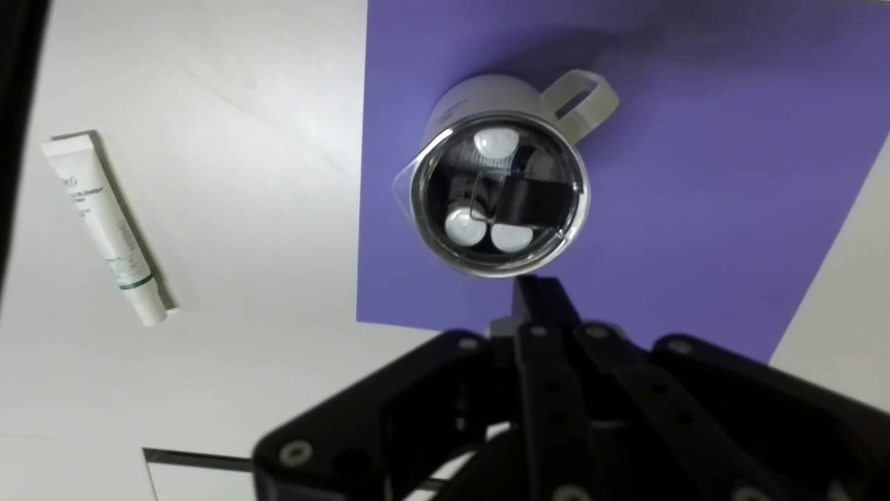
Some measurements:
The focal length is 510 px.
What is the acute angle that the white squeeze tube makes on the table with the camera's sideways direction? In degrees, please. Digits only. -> 74
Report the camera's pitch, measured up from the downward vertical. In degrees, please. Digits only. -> 28
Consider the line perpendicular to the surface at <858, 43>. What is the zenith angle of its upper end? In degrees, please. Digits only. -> 1
